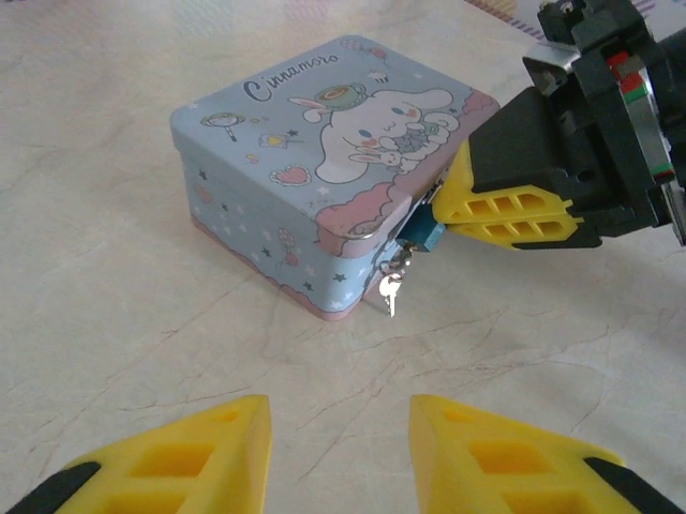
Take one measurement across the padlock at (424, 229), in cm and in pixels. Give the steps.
Real size ≈ 1.8 cm
Edges: (409, 219), (439, 239)
Size in the image = √((439 - 409)² + (239 - 219)²) = 36 px
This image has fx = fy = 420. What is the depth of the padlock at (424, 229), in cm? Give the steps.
Depth = focal length × real size / size in the image = 420 × 1.8 / 36 = 21.0 cm
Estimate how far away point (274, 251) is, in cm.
22.5
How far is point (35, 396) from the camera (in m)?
0.193
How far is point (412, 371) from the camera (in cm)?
22.7
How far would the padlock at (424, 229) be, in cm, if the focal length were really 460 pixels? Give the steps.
Depth = focal length × real size / size in the image = 460 × 1.8 / 36 = 23.0 cm
